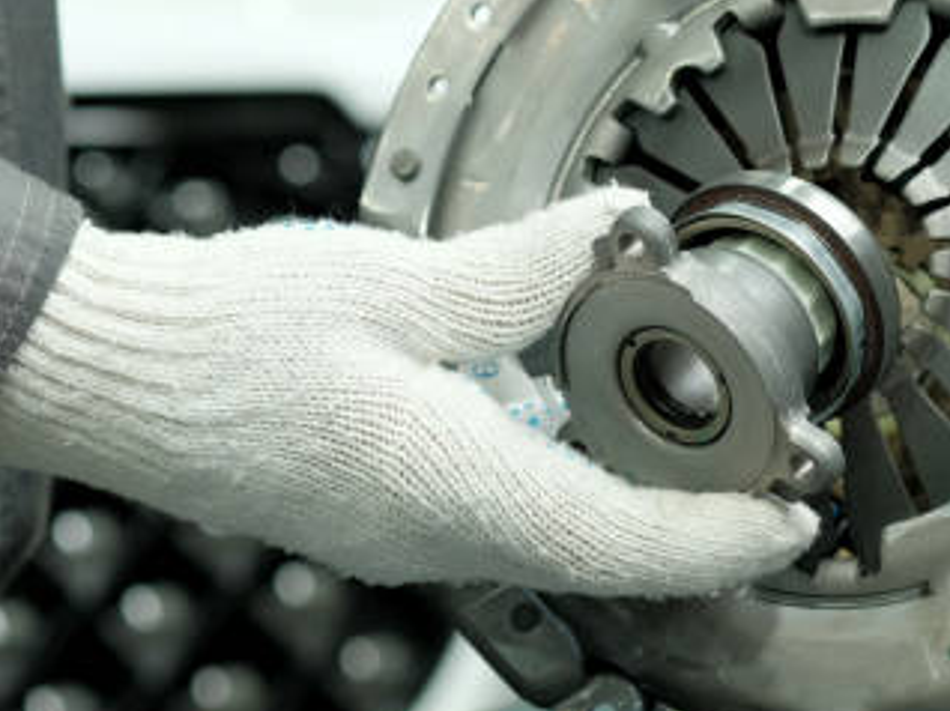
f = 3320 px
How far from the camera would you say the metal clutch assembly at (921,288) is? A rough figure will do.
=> Approximately 838 mm.
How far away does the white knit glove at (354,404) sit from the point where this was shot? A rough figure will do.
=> Approximately 784 mm.
